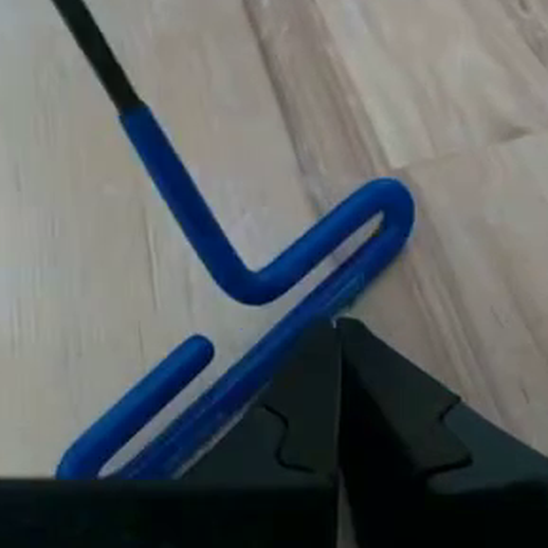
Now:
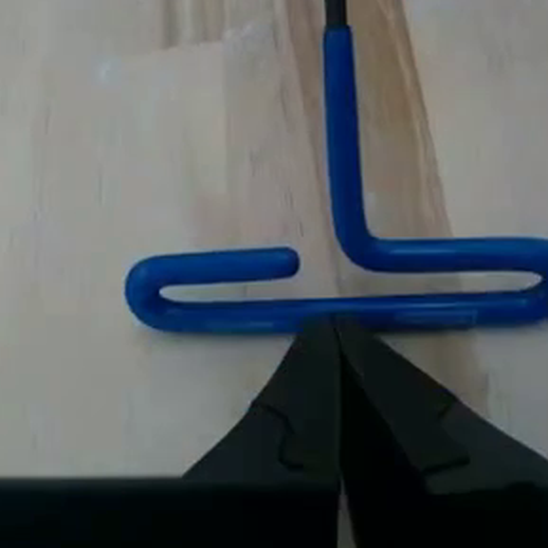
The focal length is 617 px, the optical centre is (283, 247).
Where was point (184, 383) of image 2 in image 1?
out of view
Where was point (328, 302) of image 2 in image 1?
moved
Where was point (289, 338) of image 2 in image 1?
moved
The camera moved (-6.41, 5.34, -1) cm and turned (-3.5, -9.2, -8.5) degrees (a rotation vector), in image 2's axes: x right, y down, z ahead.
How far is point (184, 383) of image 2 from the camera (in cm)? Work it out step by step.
Match in image 1: out of view, so can't triangulate
Depth ~ 8.9 cm
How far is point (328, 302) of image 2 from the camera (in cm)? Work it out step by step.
Match in image 1: it moved, so can't triangulate
Depth ~ 8.9 cm
